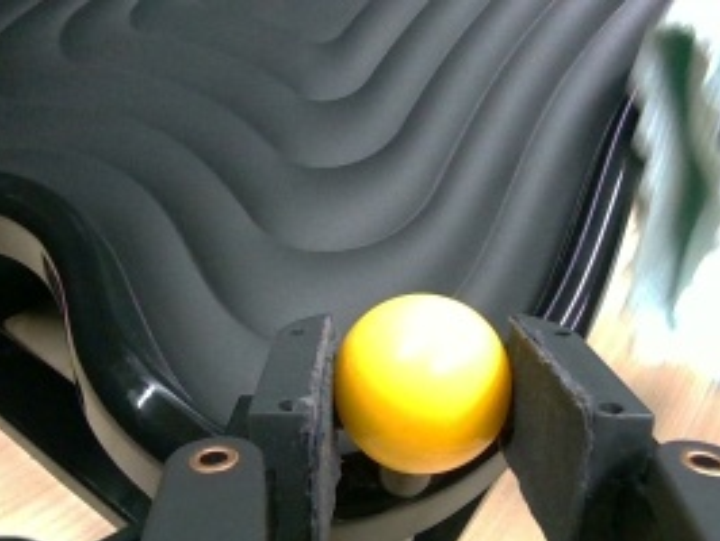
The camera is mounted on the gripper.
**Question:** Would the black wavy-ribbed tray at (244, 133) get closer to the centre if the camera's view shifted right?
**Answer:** no

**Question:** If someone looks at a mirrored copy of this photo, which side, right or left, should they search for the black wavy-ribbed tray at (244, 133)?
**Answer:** right

